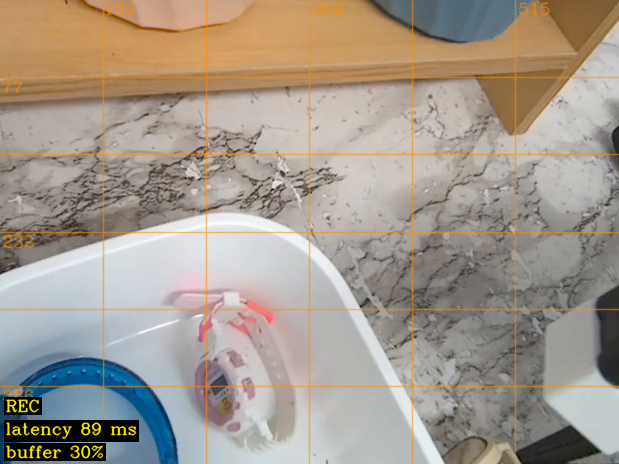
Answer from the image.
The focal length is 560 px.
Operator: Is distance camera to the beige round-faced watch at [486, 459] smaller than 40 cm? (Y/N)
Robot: Y.
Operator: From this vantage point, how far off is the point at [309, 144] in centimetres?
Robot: Approximately 35.0 cm.
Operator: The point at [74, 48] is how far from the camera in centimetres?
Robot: Approximately 23.3 cm.
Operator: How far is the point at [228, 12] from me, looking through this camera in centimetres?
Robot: Approximately 25.5 cm.
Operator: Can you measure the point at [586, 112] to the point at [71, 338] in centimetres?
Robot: Approximately 40.8 cm.
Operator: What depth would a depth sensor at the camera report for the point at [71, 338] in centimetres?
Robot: Approximately 22.9 cm.
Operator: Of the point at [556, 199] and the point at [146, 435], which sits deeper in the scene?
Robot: The point at [556, 199].
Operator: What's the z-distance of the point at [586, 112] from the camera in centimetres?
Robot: Approximately 45.0 cm.
